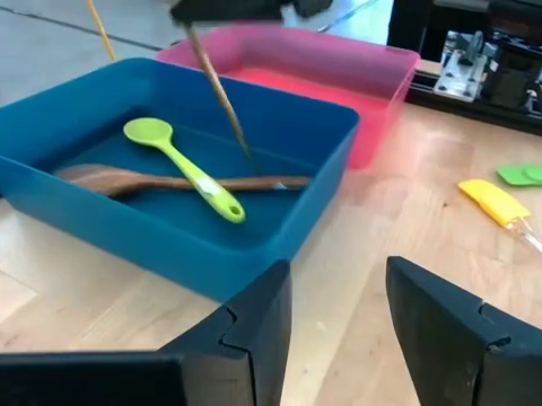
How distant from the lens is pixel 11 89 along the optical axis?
7.913 feet

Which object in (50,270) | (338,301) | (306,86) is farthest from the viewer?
(306,86)

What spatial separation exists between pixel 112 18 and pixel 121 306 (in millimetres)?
4070

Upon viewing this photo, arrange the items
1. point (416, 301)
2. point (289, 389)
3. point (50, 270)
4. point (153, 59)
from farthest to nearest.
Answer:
point (153, 59) > point (50, 270) > point (289, 389) > point (416, 301)

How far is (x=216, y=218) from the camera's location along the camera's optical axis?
30.0cm

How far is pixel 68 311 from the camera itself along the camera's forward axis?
0.785 ft

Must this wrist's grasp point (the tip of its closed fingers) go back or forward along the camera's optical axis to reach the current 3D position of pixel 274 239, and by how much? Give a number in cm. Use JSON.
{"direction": "forward", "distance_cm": 9.1}

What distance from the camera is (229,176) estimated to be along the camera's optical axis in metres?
0.341

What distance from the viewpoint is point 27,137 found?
0.318m

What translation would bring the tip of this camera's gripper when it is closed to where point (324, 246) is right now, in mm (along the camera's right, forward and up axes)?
(22, 170, -13)

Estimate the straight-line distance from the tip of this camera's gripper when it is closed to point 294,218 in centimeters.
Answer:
10.7

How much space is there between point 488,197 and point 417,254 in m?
0.100

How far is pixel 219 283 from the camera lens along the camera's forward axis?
221 mm

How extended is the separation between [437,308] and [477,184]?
0.999 feet

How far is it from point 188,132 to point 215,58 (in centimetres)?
13.5

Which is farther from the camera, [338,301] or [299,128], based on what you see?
[299,128]

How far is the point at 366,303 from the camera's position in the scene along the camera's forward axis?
0.781 feet

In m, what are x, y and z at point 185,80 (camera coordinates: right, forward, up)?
(-0.085, 0.380, 0.124)

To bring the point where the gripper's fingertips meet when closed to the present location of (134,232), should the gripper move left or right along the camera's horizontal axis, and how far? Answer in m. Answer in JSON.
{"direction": "left", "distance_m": 0.101}

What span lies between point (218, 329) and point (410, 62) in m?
0.451

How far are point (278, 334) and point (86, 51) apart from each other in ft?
11.178

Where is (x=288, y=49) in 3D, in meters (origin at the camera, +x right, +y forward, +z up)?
(0.025, 0.508, 0.213)

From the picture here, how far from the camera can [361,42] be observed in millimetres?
455

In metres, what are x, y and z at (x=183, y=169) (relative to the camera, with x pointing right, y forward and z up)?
(-0.075, 0.326, 0.029)

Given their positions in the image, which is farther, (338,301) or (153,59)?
(153,59)

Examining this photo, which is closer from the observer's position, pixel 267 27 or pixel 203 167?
pixel 203 167

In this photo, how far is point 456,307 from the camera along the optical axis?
0.069 m
